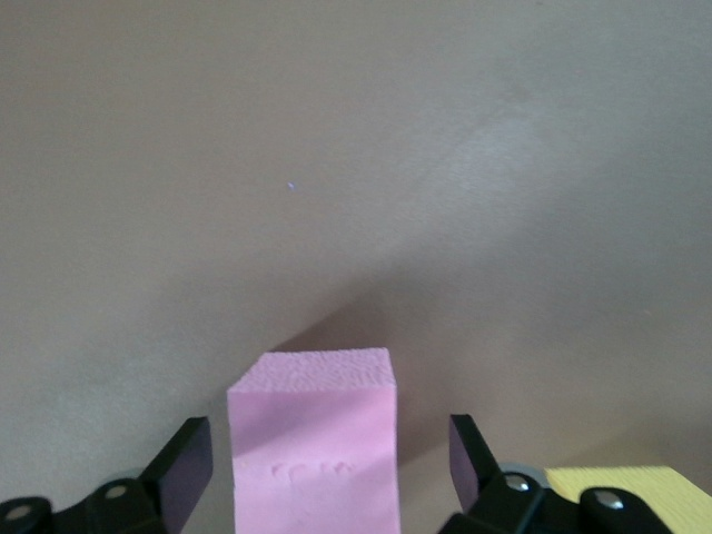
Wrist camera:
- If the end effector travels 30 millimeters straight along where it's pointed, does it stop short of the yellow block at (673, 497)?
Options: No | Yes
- No
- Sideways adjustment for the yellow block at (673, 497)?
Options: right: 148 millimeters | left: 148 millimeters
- right: 148 millimeters
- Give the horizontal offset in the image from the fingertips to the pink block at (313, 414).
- Left: 5 millimeters
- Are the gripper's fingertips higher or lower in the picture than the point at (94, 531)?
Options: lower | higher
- higher
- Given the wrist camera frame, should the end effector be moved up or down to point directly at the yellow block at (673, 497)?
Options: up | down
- down
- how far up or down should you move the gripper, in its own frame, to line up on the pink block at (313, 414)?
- Up: 11 millimeters
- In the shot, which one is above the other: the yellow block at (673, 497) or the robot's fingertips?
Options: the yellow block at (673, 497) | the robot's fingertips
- the robot's fingertips
